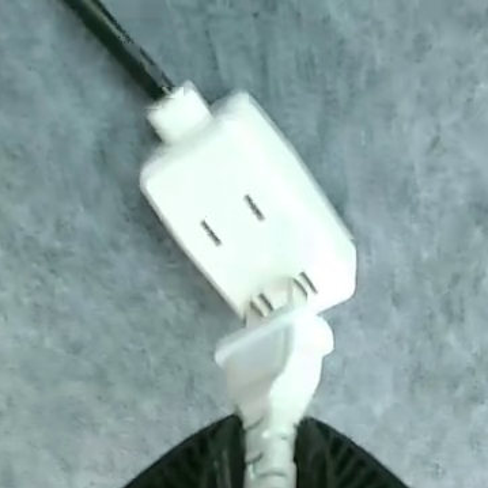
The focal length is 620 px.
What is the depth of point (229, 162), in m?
0.132
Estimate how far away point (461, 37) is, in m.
0.139
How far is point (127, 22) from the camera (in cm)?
13.7
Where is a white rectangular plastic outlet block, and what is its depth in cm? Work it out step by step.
Location: (229, 184)
Edge pixels: (183, 248), (305, 165)
Apparent size = √((305 − 183)² + (248 − 165)²) = 148 px
True size ≈ 3.4 cm
Depth = focal length × true size / apparent size = 620 × 3.4 / 148 = 14.2 cm
